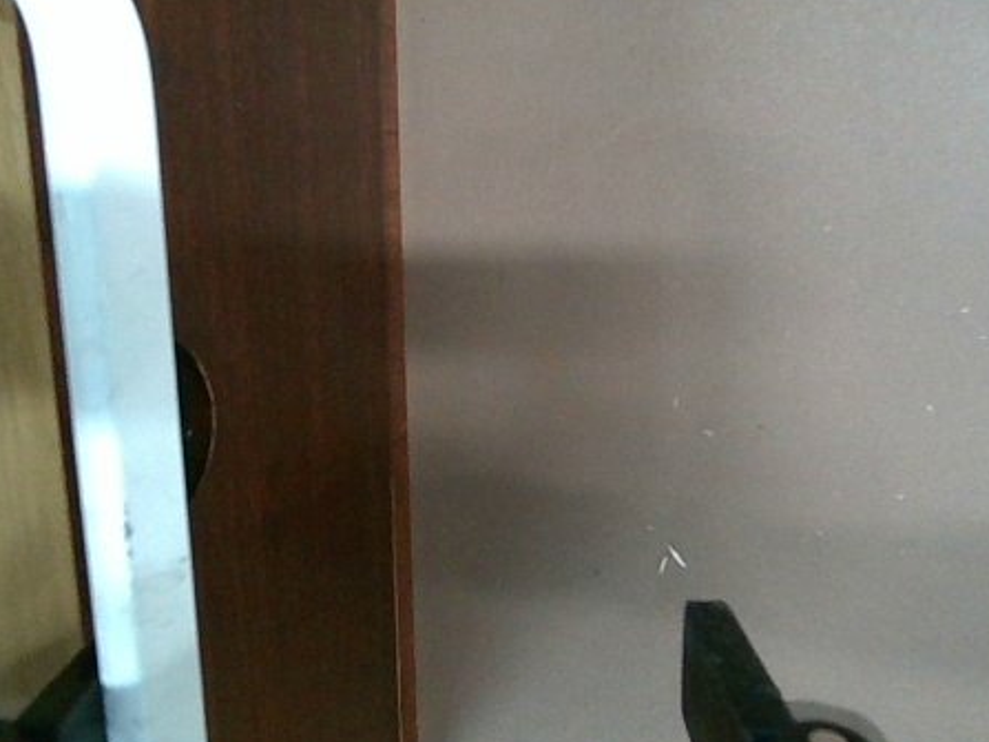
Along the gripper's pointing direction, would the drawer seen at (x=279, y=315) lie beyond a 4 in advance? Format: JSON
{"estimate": false}
